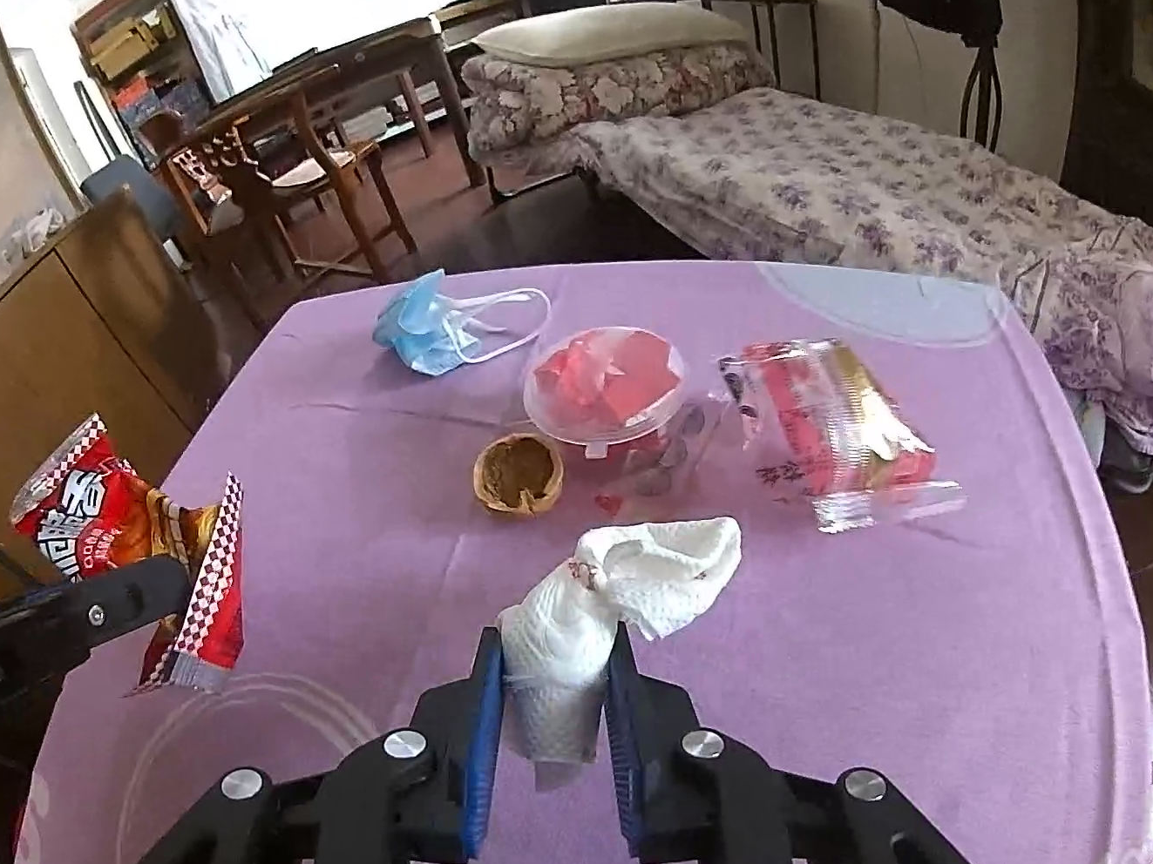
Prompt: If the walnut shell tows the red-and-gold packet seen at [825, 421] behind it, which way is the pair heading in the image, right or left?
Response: left

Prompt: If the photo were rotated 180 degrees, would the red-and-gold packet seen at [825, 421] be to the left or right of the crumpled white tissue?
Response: left

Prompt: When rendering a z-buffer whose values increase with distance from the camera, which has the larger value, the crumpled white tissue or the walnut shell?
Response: the walnut shell

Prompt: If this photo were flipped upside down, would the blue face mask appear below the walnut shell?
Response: yes

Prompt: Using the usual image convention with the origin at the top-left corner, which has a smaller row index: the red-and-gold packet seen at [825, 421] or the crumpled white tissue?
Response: the red-and-gold packet

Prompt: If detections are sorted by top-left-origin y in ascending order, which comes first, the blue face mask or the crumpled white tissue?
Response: the blue face mask

